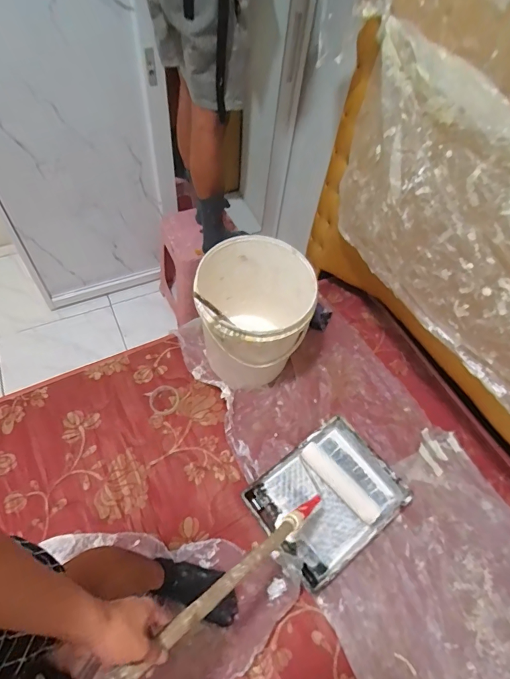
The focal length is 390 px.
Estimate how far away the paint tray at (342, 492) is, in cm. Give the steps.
Edge pixels: (282, 548), (381, 459)
True span ≈ 34.7 cm
Apparent span = √((381 − 282)² + (548 − 459)²) = 133 px
Distance = focal length × true span / apparent span = 390 × 34.7 / 133 = 101.8 cm
